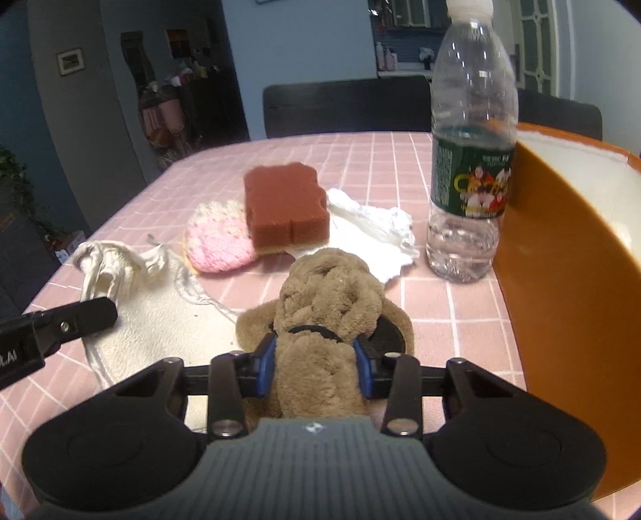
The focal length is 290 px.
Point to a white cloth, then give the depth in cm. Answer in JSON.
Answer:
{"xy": [372, 228], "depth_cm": 26.1}

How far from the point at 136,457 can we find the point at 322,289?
119 millimetres

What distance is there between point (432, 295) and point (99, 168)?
258.5cm

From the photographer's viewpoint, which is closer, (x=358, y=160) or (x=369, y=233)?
(x=369, y=233)

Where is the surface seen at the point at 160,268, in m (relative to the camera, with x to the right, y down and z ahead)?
(-0.106, -0.001, 0.186)

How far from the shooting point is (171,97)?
7.591ft

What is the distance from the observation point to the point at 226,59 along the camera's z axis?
3083 mm

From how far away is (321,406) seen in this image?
0.106 m

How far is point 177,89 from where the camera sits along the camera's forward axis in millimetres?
2347

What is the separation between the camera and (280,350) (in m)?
0.127

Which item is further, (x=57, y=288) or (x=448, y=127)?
(x=57, y=288)

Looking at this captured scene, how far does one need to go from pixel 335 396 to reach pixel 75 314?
123mm

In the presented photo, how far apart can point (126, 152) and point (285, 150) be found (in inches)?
92.93

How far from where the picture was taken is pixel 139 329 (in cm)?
15.6

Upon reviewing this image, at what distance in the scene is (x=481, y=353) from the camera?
0.590 feet

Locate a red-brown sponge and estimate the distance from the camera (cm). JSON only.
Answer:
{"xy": [287, 208], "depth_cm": 24.3}

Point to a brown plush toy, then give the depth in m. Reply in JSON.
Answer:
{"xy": [327, 320], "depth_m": 0.140}

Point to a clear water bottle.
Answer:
(473,152)

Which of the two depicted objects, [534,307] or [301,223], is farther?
[301,223]

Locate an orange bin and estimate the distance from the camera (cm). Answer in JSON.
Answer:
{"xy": [561, 288], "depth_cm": 12.5}

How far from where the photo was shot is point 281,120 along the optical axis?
676mm

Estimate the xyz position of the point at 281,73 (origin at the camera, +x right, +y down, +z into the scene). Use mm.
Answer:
(-216, -1277, 1639)
